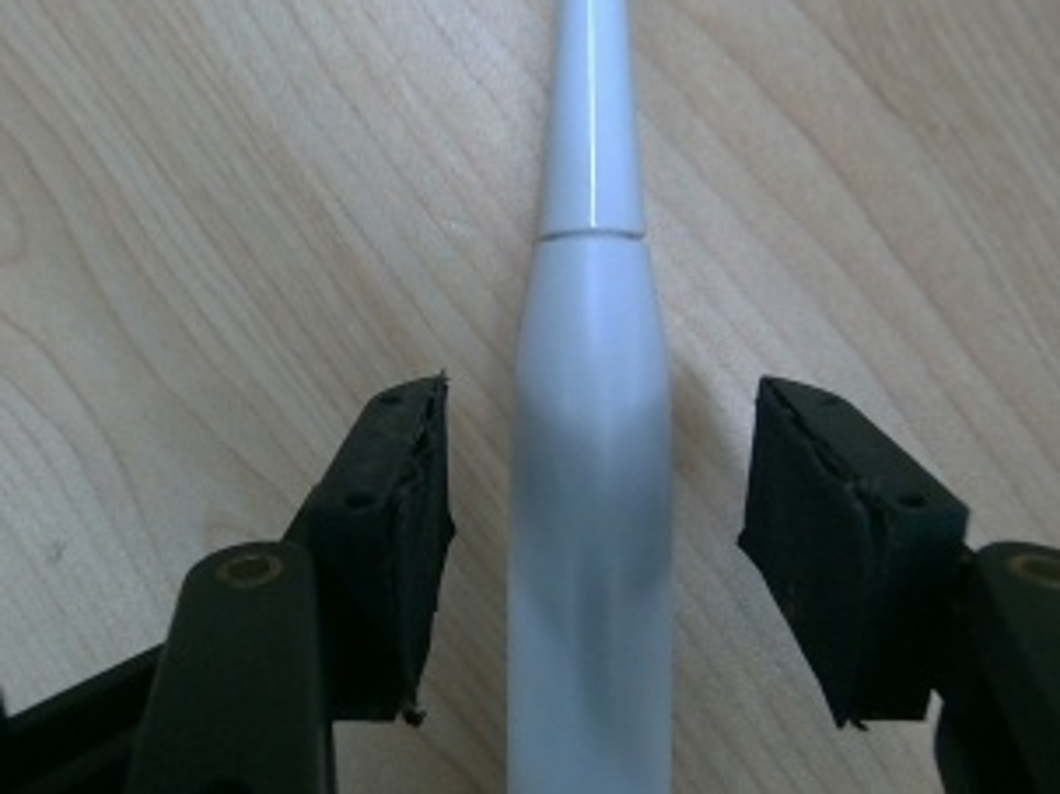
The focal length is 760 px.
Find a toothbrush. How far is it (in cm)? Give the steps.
Pixel: (592, 435)
Edges: (519, 388), (666, 388)
Span in pixels = 666 - 519 = 147 px
Physical span ≈ 1.8 cm
Depth = focal length * physical span / span in pixels = 760 * 1.8 / 147 = 9.3 cm
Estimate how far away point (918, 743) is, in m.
0.131
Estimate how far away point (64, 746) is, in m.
0.061
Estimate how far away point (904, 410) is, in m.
0.127
